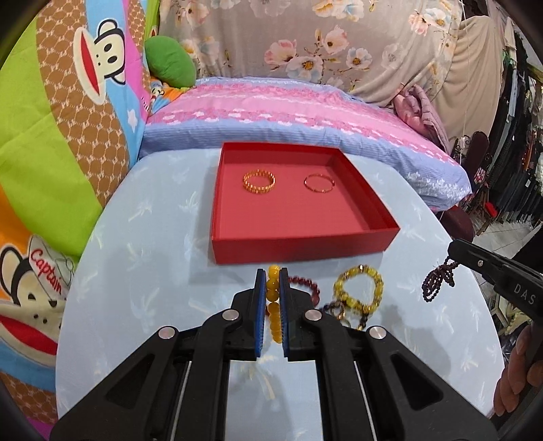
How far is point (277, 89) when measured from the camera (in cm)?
89.8

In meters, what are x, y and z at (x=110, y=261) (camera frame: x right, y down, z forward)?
(-0.217, 0.055, 0.215)

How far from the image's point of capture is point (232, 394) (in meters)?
0.14

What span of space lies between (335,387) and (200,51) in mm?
1319

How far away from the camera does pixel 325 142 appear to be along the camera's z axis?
519 mm

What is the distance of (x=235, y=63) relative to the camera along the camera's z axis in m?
0.94

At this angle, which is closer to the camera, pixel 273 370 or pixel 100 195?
pixel 273 370

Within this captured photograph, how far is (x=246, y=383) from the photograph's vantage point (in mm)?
150

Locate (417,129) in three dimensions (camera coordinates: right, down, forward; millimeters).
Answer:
(824, -511, 885)

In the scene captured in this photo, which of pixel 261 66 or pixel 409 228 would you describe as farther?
pixel 261 66

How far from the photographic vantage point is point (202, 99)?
646mm

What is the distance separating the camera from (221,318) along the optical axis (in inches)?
2.78

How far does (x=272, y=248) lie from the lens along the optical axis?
0.743 ft

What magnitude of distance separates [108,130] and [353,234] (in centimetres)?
44.9

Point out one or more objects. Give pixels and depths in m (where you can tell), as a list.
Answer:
- gold chain bracelet [259, 180]
- yellow bracelet [362, 288]
- light blue palm-print cloth [149, 238]: 0.254 m
- orange bead bracelet [273, 307]
- thin red-gold bangle [319, 183]
- red tray [298, 245]: 0.228 m

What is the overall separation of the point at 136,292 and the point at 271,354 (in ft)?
0.55

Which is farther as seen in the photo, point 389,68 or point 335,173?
point 389,68

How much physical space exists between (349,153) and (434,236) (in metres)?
0.33
